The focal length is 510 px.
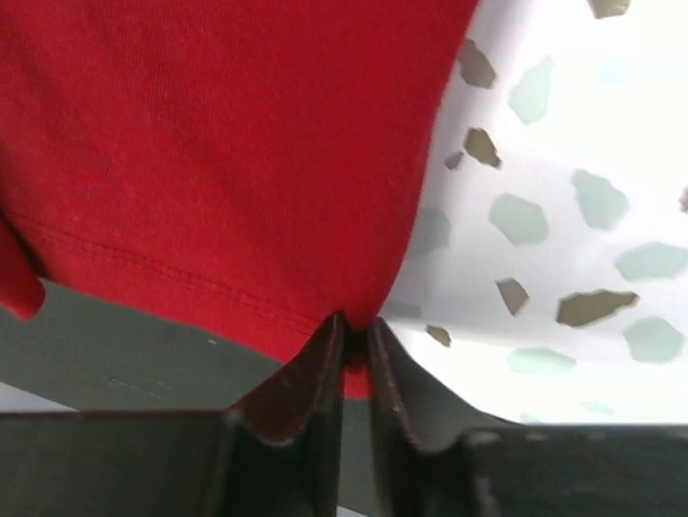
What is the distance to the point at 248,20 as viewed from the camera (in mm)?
100

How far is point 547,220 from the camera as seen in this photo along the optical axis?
0.115 m

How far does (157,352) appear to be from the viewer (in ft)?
0.659

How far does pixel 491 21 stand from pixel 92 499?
0.092 metres

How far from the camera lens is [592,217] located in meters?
0.111

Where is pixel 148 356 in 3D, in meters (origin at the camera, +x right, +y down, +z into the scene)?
(-0.078, 0.039, 0.205)

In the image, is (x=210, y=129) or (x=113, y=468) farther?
(x=210, y=129)

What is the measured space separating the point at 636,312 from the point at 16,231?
0.180m

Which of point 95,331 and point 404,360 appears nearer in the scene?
point 404,360

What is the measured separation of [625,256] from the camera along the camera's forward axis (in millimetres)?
116

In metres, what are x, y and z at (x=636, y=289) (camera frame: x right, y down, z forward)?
(0.071, 0.007, 0.121)

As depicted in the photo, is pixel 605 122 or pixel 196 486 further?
pixel 605 122

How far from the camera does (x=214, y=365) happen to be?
19.6 centimetres

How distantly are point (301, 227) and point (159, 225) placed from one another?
44 millimetres

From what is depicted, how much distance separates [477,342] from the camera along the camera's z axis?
15.0 cm

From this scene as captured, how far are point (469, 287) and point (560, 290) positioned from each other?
2.3 centimetres

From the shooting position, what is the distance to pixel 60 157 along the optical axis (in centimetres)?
13.8
